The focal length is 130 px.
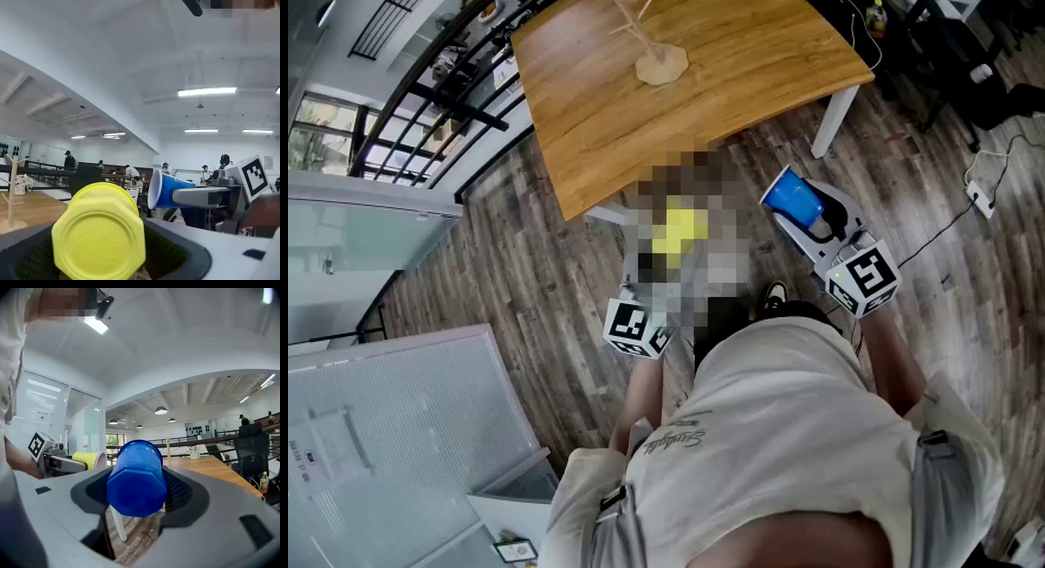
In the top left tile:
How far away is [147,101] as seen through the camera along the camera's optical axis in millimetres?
4411

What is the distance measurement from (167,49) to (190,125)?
379.6 cm

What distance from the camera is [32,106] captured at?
4.787 metres

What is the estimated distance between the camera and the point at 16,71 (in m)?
2.737

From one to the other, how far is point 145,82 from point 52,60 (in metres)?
2.703

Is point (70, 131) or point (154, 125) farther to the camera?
point (70, 131)

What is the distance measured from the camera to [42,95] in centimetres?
411.9

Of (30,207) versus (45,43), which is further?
(45,43)

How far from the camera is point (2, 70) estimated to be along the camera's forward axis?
95.63 inches

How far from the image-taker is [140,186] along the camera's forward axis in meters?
3.739

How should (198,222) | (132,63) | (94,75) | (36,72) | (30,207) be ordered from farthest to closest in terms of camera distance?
(132,63) > (94,75) > (36,72) > (30,207) > (198,222)

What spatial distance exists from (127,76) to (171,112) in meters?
2.295

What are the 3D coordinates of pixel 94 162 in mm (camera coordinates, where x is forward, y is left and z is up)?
(6340, 2320, -1161)

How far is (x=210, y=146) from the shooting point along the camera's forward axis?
5874mm

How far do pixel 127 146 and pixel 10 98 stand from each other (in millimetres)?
6062

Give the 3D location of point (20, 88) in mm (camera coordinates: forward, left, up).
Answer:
(3425, 4293, 2166)

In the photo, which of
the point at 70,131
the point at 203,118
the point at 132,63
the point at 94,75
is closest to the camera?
the point at 94,75

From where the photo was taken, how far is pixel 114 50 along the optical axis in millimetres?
2631

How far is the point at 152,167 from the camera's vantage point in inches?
245.78

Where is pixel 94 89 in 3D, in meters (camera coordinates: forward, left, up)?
(2.143, 0.763, 0.908)

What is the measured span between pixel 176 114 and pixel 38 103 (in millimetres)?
5891

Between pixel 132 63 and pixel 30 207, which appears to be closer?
pixel 30 207

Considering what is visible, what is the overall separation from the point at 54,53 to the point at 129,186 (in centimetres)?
326.8
